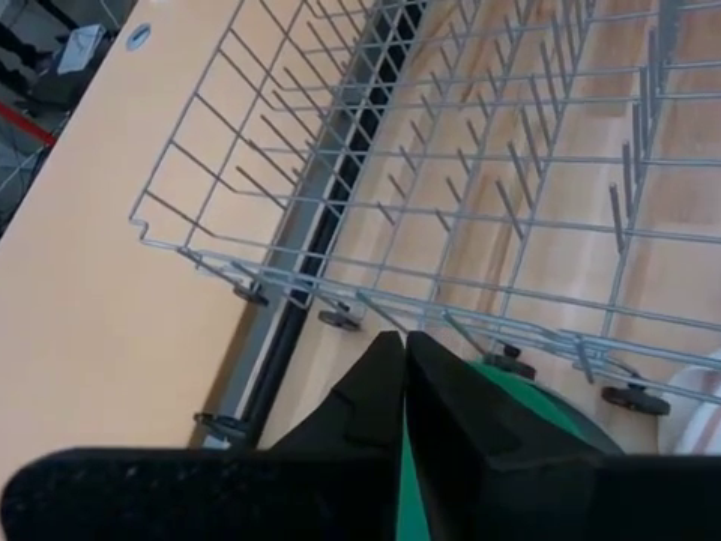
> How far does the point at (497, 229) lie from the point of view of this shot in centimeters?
48.7 cm
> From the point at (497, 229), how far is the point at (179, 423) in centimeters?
42.9 cm
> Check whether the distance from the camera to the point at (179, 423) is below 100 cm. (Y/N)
Y
